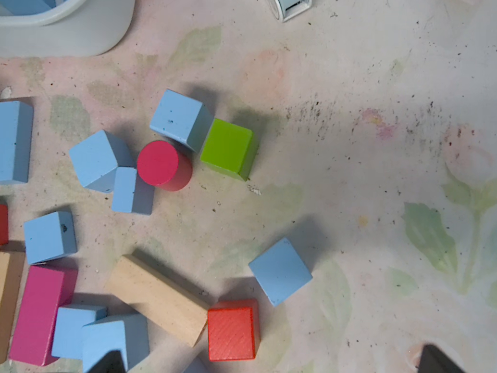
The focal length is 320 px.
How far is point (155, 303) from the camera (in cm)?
22.4
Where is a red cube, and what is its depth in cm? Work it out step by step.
Position in the image: (232, 316)
Opposite edges: (208, 331), (259, 329)
Size in the image = √((259 − 208)² + (331 − 329)²) = 51 px
True size ≈ 3.2 cm
Distance = focal length × true size / size in the image = 320 × 3.2 / 51 = 20.1 cm
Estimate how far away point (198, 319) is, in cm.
22.0
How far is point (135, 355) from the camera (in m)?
0.216
